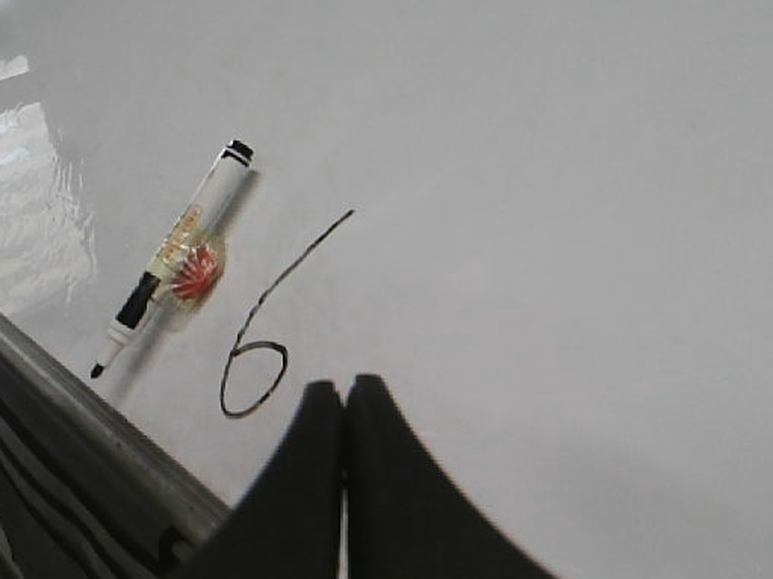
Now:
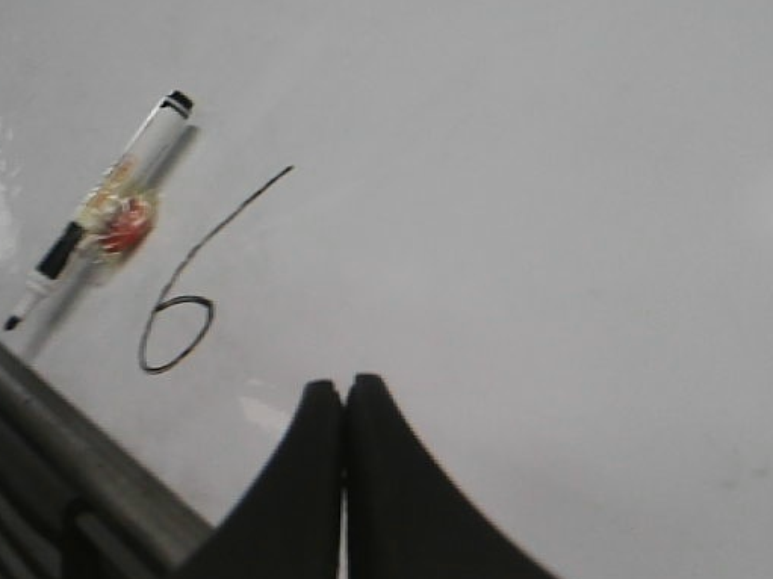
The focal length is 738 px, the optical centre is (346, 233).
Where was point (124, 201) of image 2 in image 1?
[194, 250]
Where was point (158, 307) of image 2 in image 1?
[234, 353]
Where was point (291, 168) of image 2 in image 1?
[352, 212]
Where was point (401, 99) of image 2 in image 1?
[456, 138]
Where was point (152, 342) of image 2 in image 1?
[230, 387]
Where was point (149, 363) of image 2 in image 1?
[229, 408]
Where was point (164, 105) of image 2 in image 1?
[224, 155]
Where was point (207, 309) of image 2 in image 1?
[282, 354]
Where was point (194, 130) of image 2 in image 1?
[256, 175]
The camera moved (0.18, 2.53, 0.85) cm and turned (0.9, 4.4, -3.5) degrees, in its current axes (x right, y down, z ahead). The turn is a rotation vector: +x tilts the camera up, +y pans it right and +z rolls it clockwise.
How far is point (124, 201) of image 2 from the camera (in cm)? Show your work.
Same point in image 1: (194, 250)
Lens distortion: small
Corrected for the turn = (194, 250) rotated by (-0.9, -4.4, 3.5) degrees = (133, 251)
Shift in y = 251 - 201 = 50 px
Pixels from centre = 251 - 233 = 18 px
Depth = (focal length * move down - pixels from centre * move ahead) / shift = (738 * 2.53 - 18 * 0.85) / 50 = (1867.14 - 15.3) / 50 = 1851.84 / 50 = 37.0 cm
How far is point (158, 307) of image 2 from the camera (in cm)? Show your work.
Same point in image 1: (234, 353)
Lens distortion: small
Corrected for the turn = (234, 353) rotated by (-0.9, -4.4, 3.5) degrees = (167, 358)
Shift in y = 358 - 307 = 51 px
Pixels from centre = 358 - 233 = 125 px
Depth = (focal length * move down - pixels from centre * move ahead) / shift = (738 * 2.53 - 125 * 0.85) / 51 = (1867.14 - 106.25) / 51 = 1760.89 / 51 = 34.5 cm
